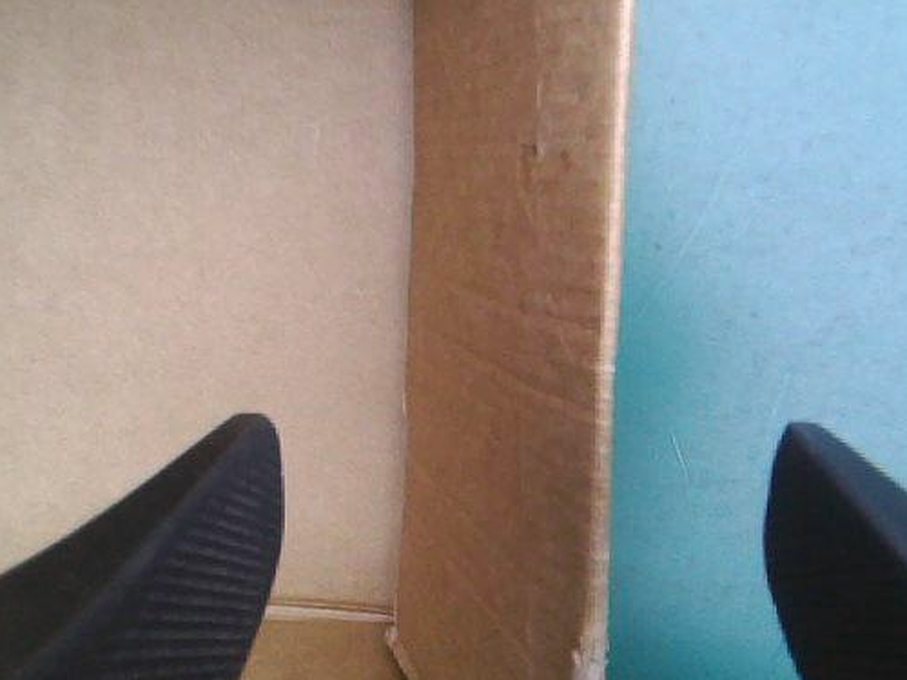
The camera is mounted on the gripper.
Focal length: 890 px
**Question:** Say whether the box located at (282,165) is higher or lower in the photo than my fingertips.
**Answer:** higher

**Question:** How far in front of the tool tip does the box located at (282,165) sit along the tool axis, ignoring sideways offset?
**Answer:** 5.4 inches

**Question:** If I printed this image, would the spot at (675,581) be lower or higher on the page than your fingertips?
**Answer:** lower

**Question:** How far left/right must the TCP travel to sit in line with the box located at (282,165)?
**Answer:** left 2.6 inches

